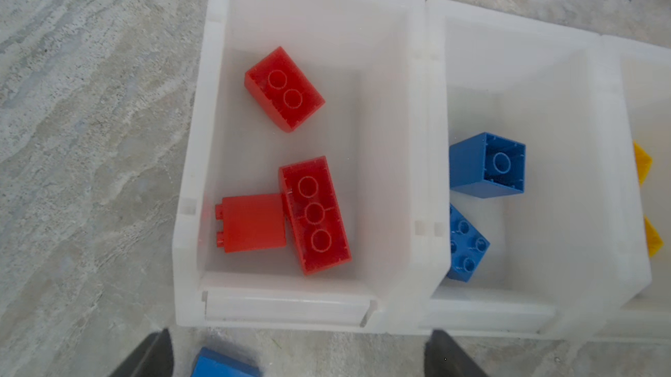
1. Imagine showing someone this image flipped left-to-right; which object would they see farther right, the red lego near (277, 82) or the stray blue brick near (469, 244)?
The red lego.
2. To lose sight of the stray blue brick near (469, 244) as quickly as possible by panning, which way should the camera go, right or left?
Left.
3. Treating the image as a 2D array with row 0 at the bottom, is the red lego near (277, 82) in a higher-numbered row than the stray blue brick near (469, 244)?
Yes.
